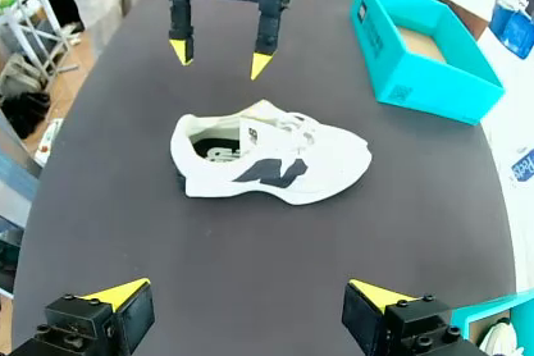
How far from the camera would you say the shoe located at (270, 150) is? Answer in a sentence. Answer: From the lens, the shoe located at (270, 150) is about 327mm away.
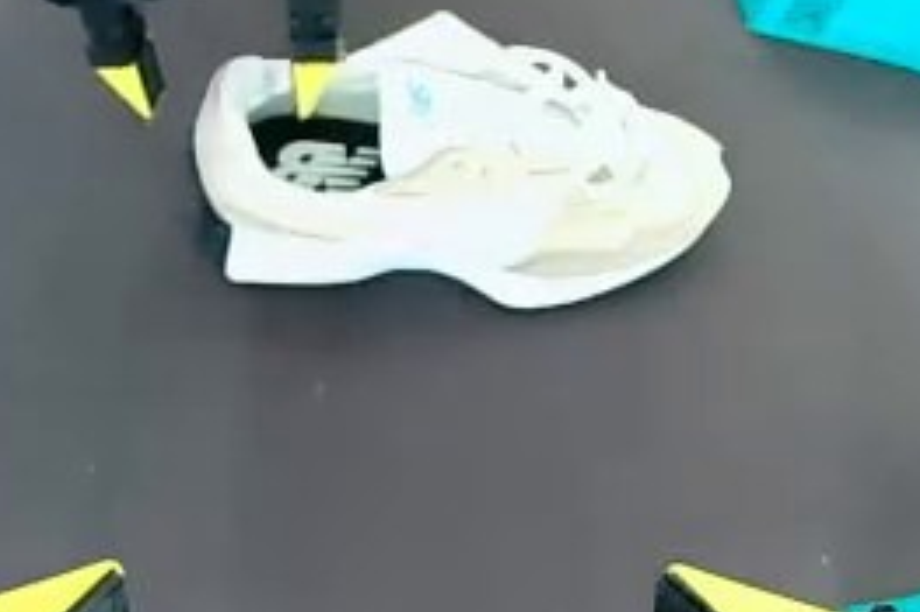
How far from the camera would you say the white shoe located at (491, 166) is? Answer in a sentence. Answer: From the lens, the white shoe located at (491, 166) is about 335mm away.
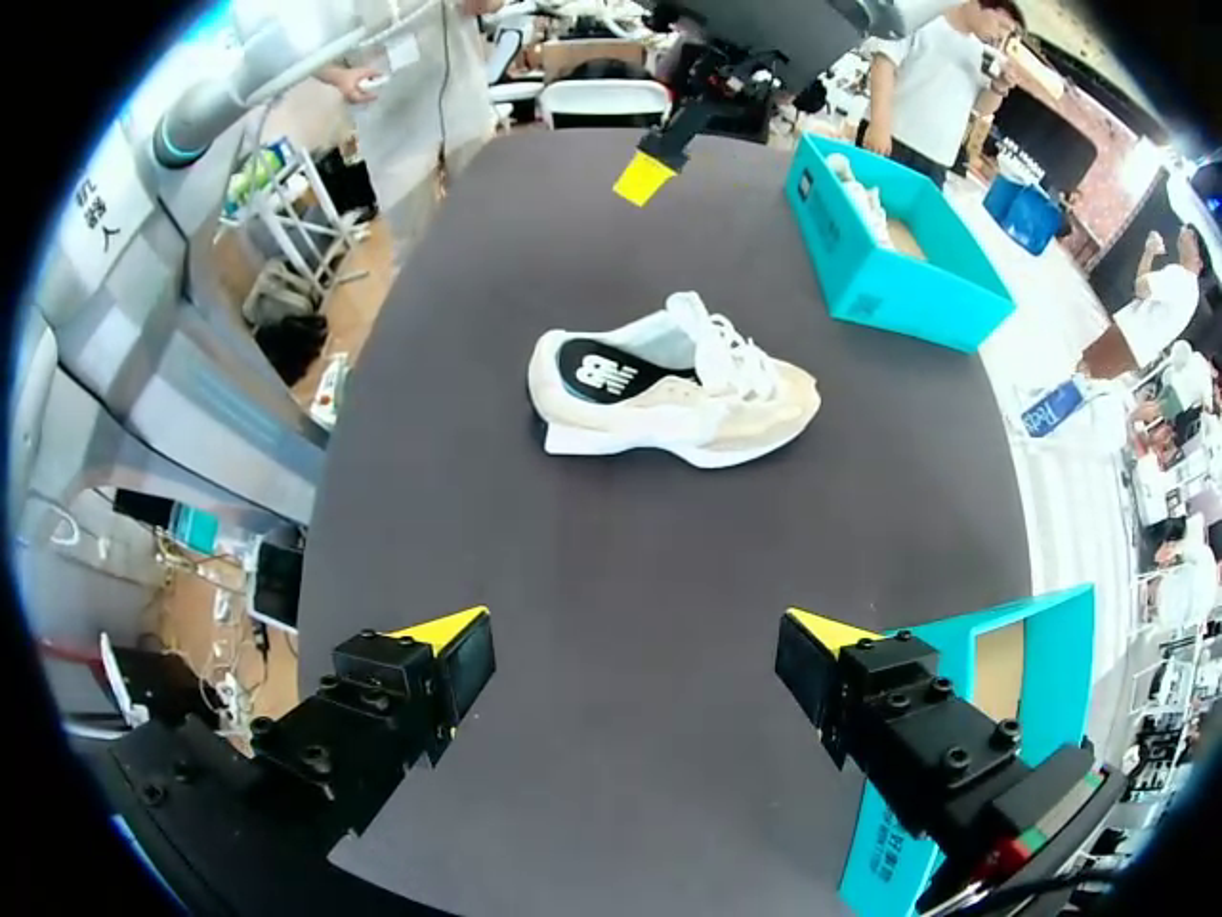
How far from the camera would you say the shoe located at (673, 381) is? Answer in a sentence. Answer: From the lens, the shoe located at (673, 381) is about 310mm away.
